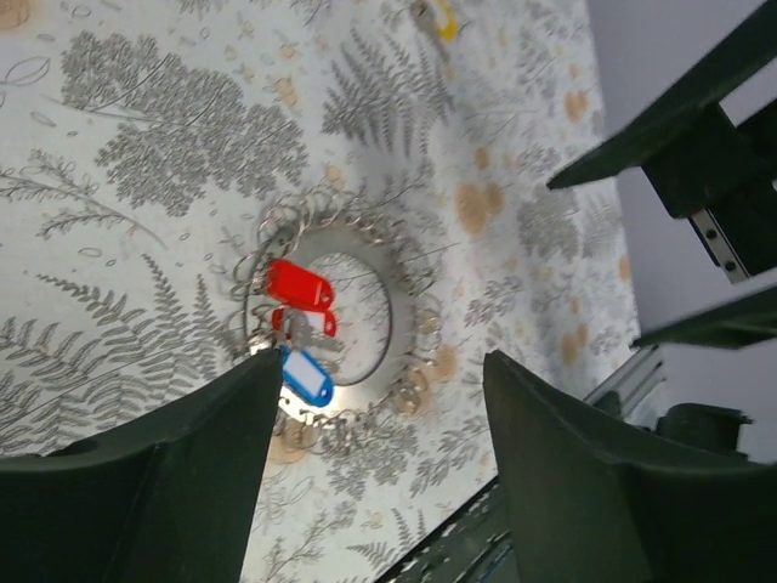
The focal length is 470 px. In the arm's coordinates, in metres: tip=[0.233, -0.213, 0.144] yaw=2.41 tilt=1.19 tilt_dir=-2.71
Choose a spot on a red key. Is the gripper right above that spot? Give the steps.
Red key: at (295, 286)
Going straight down, the gripper lands at: (200, 358)
Gap right in the picture ≈ 0.049 m
Gap up in the picture ≈ 0.043 m
Picture right, in the arm's axes = (cos(yaw), sin(yaw)) = (cos(2.41), sin(2.41)) = (-0.744, 0.668)
Picture up, in the arm's axes = (-sin(yaw), cos(yaw)) = (-0.668, -0.744)
Move = gap right × picture right + gap up × picture up = 0.049 × (-0.744, 0.668) + 0.043 × (-0.668, -0.744) = (-0.065, 0.001) m
Goal = tip + move = (0.233, -0.213) + (-0.065, 0.001) = (0.168, -0.212) m
Length of the move = √((-0.065)² + 0.001²) = 0.065 m
Lined up (within 0.02 m)? 0.065 ≥ 0.02, so no
